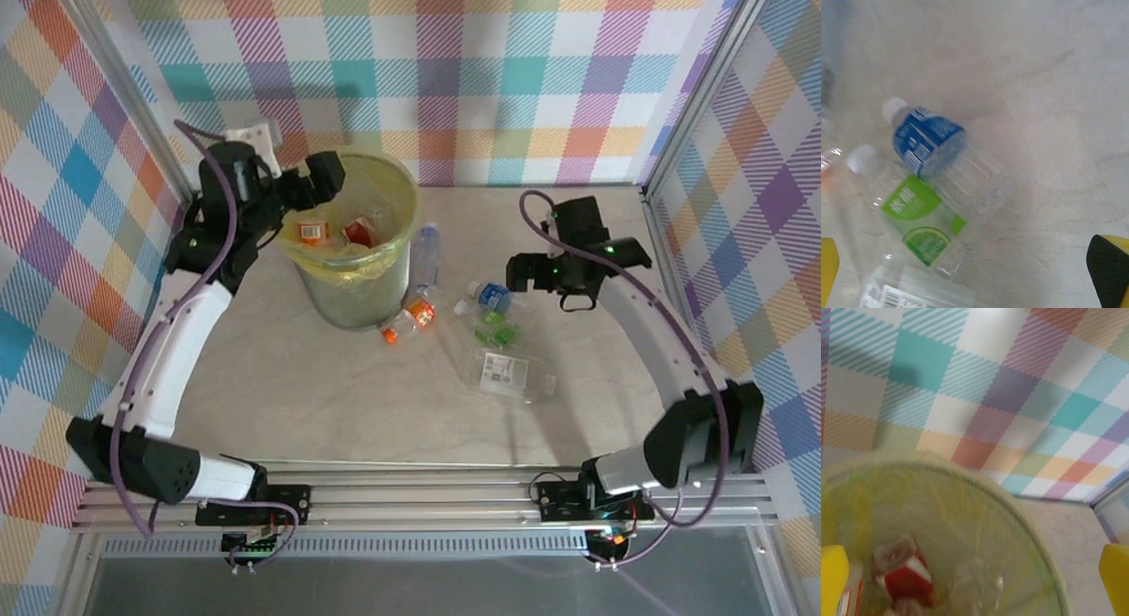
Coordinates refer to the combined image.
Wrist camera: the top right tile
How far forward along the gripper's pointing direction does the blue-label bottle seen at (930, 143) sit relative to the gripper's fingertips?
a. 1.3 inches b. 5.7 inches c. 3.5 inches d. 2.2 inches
b.
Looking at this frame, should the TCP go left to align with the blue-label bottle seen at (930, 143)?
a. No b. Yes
b.
